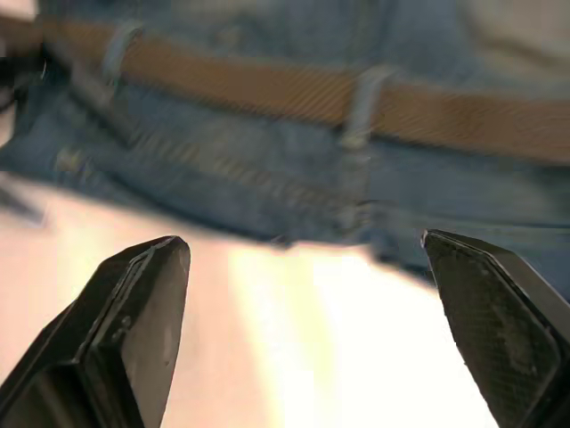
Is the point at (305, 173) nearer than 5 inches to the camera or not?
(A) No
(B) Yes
A
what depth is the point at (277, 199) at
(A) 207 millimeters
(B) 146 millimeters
A
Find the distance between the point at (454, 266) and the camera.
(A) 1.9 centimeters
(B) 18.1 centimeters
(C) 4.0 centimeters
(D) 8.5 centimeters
D
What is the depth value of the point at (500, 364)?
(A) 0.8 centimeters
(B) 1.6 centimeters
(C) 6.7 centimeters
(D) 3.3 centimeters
C
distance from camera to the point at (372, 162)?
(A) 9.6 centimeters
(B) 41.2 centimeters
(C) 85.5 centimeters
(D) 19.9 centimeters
D
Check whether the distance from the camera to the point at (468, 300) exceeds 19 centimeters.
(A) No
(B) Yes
A
